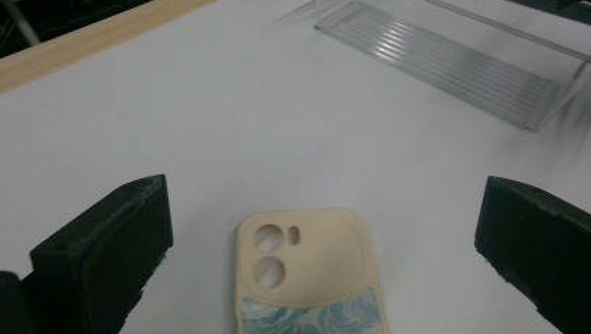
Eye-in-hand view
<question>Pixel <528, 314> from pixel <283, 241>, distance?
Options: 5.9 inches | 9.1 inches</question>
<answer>5.9 inches</answer>
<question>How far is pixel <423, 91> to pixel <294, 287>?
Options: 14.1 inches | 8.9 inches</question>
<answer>8.9 inches</answer>
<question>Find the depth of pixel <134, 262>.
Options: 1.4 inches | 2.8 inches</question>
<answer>2.8 inches</answer>
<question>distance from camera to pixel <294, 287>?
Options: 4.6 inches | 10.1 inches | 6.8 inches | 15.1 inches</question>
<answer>6.8 inches</answer>
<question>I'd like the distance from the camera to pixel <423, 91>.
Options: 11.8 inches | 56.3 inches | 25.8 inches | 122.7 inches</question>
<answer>11.8 inches</answer>
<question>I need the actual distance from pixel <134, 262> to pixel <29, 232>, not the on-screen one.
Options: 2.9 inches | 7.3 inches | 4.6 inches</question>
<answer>7.3 inches</answer>
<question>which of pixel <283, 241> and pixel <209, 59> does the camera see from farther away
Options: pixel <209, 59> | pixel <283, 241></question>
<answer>pixel <209, 59></answer>
